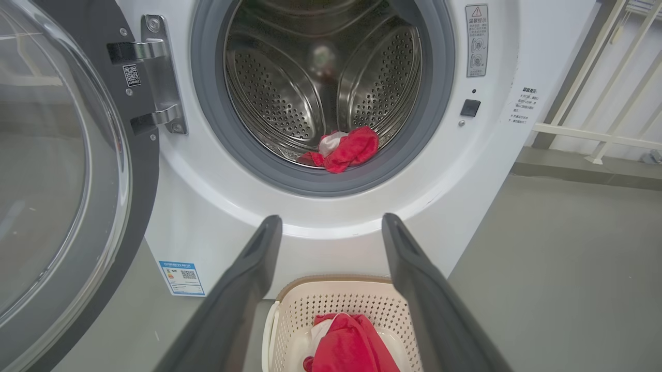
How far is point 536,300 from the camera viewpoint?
2.030ft

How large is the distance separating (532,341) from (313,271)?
0.508 m

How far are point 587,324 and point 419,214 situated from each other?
0.577 m

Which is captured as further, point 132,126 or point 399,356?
point 399,356

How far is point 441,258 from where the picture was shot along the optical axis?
478 millimetres

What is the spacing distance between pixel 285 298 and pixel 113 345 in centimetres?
35.1

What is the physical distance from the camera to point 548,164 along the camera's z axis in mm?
1166

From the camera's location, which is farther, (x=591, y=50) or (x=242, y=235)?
(x=591, y=50)

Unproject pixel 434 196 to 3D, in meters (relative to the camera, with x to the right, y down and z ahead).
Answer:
(0.166, 0.024, 0.398)

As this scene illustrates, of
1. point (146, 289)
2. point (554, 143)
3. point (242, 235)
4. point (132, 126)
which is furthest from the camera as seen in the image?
point (554, 143)

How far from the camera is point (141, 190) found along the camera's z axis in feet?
0.962

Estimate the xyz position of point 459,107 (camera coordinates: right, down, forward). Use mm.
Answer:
(175, -100, 337)

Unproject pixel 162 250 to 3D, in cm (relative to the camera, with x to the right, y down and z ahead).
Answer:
(-30.5, 12.6, 45.2)

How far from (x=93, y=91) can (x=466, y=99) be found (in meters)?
0.408

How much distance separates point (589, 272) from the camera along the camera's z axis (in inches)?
27.96

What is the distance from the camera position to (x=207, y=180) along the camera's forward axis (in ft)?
1.272

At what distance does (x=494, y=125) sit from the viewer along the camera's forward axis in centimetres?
33.7

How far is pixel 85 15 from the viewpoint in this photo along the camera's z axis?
194mm

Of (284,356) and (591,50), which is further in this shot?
(591,50)

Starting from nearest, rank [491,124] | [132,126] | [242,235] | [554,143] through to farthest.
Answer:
1. [132,126]
2. [491,124]
3. [242,235]
4. [554,143]

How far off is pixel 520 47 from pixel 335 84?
15.80 inches

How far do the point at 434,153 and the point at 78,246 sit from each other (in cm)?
43.3

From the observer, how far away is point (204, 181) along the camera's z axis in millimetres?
387
